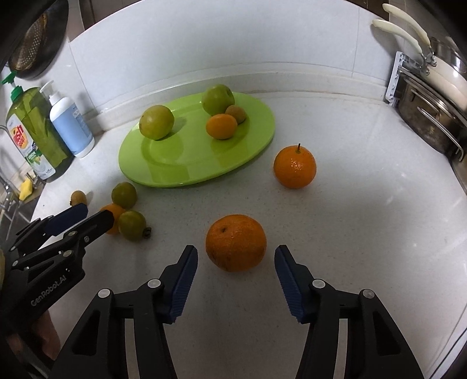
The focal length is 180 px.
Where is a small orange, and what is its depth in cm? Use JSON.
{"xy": [294, 163], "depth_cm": 15.0}
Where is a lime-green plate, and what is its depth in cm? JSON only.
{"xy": [185, 157], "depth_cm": 20.5}
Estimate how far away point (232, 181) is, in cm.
18.4
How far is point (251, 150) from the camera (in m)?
0.18
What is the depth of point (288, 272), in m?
0.08
